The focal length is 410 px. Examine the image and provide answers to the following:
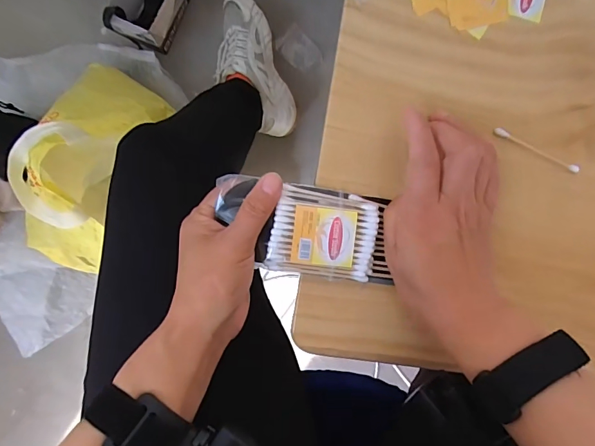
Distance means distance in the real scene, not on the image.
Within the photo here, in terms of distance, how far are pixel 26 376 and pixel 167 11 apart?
723 millimetres

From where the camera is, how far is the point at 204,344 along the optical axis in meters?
0.25

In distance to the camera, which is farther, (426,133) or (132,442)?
(426,133)

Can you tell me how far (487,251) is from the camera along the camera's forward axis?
0.28 meters

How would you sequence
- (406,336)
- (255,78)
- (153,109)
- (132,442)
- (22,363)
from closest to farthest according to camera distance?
(132,442), (406,336), (153,109), (255,78), (22,363)

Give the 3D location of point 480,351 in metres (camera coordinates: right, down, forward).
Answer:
(0.111, 0.078, 0.248)

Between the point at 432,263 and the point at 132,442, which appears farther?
the point at 432,263

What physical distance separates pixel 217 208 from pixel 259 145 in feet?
1.62

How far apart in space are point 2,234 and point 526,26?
2.718ft

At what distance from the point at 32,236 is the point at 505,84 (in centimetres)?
71.8

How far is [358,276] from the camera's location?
0.29 m

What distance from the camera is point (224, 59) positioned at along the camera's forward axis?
71.4 centimetres

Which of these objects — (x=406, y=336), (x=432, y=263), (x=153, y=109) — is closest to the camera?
(x=432, y=263)

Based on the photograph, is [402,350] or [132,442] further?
[402,350]

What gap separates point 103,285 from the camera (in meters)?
0.35

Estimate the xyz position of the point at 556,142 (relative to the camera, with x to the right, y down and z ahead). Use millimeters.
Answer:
(194, -60, 306)

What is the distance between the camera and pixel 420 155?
10.20 inches

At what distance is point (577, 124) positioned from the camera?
30.8cm

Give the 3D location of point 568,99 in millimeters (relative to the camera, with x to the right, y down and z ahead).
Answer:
(203, -92, 306)

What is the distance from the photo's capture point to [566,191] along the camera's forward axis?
0.31 m

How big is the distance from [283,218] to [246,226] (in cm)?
2.7

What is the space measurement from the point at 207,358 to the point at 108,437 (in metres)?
0.07

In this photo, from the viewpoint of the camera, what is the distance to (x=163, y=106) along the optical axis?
626 millimetres
